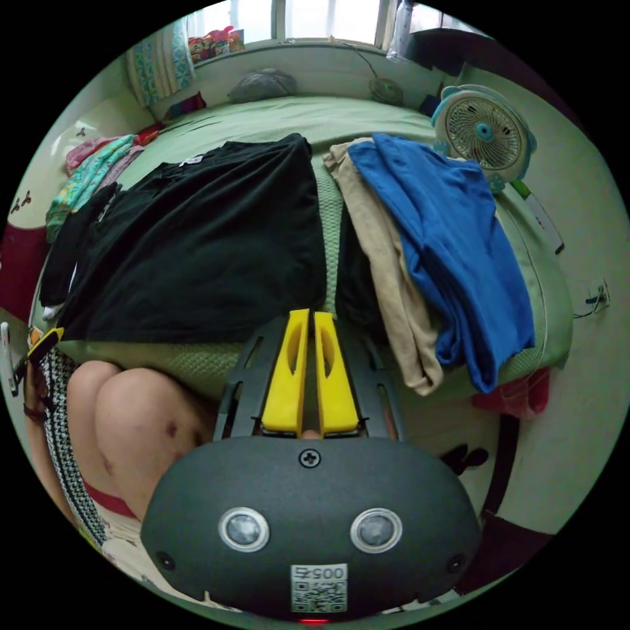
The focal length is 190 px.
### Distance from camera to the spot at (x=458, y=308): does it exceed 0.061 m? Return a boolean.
true

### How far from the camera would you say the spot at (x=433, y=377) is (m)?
The depth is 0.12 m.

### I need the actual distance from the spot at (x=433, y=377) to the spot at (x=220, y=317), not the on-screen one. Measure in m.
About 0.22 m apart.

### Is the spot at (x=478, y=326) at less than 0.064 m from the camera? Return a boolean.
false

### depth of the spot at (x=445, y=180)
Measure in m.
Looks like 0.20 m.

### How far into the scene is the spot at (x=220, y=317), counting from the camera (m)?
Its depth is about 0.20 m.

